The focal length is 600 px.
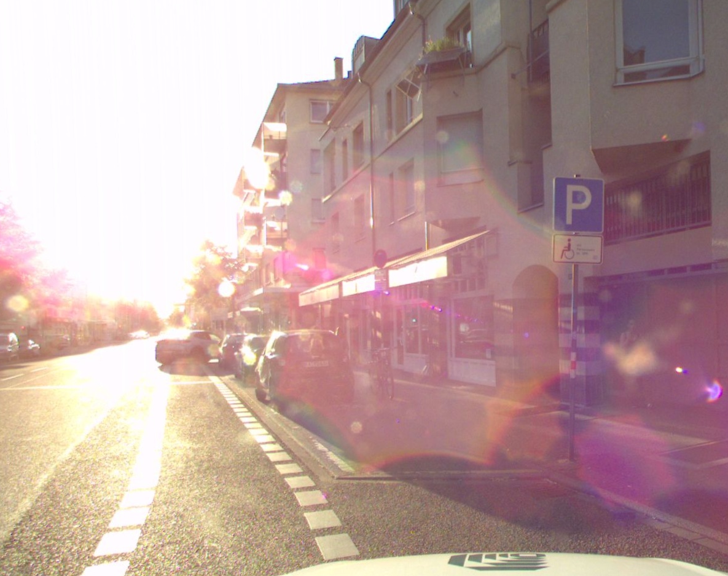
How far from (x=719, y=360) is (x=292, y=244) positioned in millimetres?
31854

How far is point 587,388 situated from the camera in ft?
32.8

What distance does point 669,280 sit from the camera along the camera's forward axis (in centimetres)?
975

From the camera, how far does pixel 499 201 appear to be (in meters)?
13.1

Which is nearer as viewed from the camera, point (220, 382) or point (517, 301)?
point (517, 301)

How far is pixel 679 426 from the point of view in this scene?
7.61m

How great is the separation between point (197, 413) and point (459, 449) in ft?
21.4

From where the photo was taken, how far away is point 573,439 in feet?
24.4

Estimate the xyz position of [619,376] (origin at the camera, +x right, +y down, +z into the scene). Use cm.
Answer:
(623, 209, 1345)

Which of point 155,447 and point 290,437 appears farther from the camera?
point 290,437

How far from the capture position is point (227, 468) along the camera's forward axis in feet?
24.2

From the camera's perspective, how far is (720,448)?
6.24m

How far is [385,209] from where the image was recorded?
20782mm

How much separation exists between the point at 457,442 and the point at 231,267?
32930 mm

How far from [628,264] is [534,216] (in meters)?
2.83

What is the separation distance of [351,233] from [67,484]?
18796mm

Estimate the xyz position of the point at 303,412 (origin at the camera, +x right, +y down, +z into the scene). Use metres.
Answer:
(-1.06, 2.38, 11.91)

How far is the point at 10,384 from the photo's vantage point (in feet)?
67.5

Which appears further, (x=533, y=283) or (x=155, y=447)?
(x=533, y=283)

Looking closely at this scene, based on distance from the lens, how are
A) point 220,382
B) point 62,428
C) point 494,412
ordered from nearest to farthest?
point 494,412, point 62,428, point 220,382

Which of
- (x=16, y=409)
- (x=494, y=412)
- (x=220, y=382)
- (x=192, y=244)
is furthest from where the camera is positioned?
(x=192, y=244)

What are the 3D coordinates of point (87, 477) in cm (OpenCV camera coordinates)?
(-289, 205, 713)

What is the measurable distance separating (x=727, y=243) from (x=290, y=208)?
3336cm
